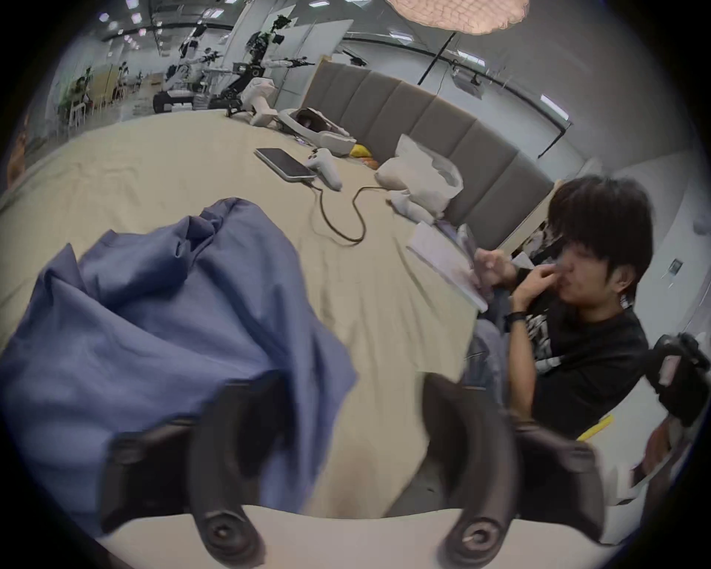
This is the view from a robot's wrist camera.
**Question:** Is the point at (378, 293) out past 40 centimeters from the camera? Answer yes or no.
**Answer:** no

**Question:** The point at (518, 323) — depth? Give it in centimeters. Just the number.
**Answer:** 36.1

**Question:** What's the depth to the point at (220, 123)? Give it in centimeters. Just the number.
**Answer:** 42.0

